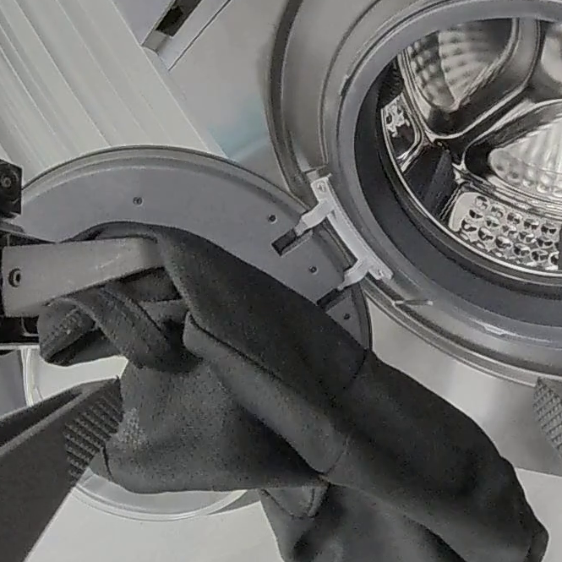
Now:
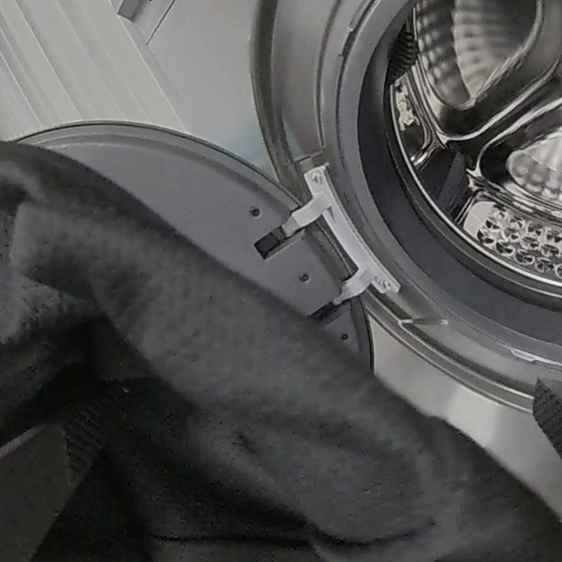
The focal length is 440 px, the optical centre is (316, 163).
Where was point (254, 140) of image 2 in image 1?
[267, 155]
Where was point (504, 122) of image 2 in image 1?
[486, 123]
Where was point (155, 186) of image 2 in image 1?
[188, 200]
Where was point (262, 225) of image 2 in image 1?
[278, 228]
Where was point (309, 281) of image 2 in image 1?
[317, 272]
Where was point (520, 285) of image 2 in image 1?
[494, 272]
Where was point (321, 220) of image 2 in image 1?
[326, 222]
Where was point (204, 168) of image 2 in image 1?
[229, 184]
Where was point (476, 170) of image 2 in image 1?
[461, 164]
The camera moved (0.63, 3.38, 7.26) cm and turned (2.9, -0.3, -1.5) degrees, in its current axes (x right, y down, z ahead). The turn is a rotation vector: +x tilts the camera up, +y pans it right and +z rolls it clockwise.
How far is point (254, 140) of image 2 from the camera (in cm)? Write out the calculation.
In image 1: (267, 155)
Lens distortion: small
Corrected for the turn = (267, 155) rotated by (-2.9, 0.3, 1.5) degrees = (269, 176)
Disparity in y = 176 - 140 = 36 px
Pixels from centre = 176 - 163 = 13 px
Depth = (focal length · move down - pixels from centre · move ahead) / disparity = (440 · 3.38 - 13 · 7.26) / 36 = (1487.2 - 94.38) / 36 = 1392.82 / 36 = 38.7 cm
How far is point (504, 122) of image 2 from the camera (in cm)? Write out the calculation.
In image 1: (486, 123)
Lens distortion: too large to triangulate
Depth by eye ≈ 54.8 cm
